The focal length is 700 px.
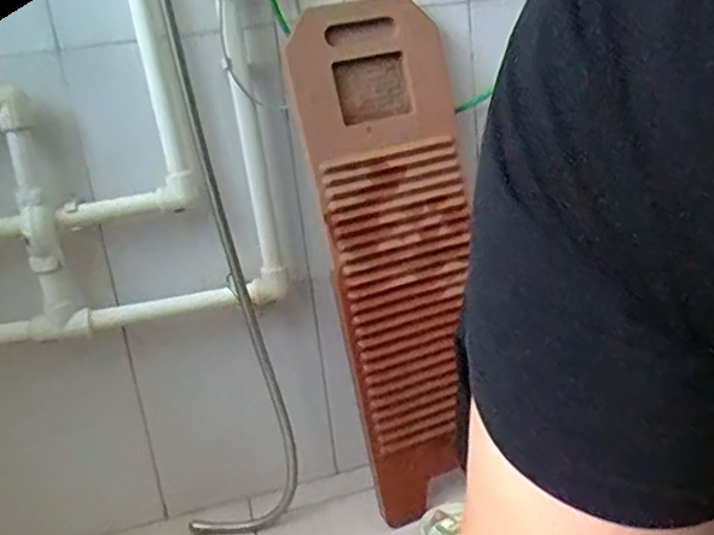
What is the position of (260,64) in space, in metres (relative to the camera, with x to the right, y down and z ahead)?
(-0.114, -0.239, 0.816)

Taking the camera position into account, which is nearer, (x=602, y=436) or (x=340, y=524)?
(x=602, y=436)

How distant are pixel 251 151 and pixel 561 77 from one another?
604mm

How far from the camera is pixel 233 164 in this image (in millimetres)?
796

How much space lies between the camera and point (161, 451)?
1033 mm

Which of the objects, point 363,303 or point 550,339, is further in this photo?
point 363,303

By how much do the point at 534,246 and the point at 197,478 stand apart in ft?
3.143

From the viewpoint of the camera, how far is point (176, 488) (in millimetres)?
1087

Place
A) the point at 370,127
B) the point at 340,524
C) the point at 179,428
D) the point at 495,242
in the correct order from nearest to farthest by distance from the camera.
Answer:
the point at 495,242
the point at 370,127
the point at 340,524
the point at 179,428

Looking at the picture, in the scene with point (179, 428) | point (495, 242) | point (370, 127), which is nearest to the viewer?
point (495, 242)

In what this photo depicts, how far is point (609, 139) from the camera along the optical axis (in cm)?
26.5

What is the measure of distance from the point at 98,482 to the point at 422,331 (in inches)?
20.33

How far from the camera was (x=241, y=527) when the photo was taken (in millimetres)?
952

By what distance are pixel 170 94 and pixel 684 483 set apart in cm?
67.5

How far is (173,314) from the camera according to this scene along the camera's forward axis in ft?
2.939

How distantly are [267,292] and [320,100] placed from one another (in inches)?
9.72

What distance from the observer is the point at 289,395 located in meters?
0.945

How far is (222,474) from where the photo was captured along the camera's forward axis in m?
1.126

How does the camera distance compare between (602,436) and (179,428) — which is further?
(179,428)

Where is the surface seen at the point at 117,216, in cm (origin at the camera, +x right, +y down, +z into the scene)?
(-27.5, -5.8, 79.7)

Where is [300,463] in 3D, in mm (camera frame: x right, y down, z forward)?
(-79, 272, 969)

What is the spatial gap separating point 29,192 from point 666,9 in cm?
72.5

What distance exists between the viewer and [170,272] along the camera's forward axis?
0.879 m
